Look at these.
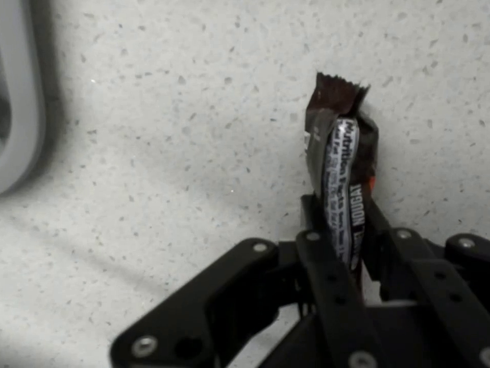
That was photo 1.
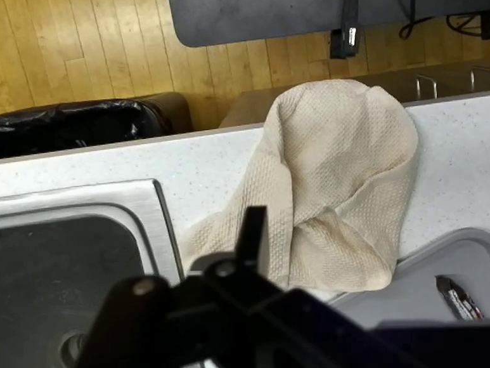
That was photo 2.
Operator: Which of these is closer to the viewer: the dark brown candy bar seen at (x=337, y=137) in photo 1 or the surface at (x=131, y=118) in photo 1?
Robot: The dark brown candy bar seen at (x=337, y=137) in photo 1, by the look of it.
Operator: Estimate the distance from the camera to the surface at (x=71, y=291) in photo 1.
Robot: The depth is 219 mm.
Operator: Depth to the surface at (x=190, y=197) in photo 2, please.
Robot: It's 585 mm away.
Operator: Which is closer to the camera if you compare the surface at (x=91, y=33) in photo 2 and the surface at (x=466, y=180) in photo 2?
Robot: The surface at (x=466, y=180) in photo 2 is nearer the lens.
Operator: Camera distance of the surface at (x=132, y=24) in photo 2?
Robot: Estimated at 1360 mm.
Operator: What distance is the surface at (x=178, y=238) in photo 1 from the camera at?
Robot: 194 mm or so.
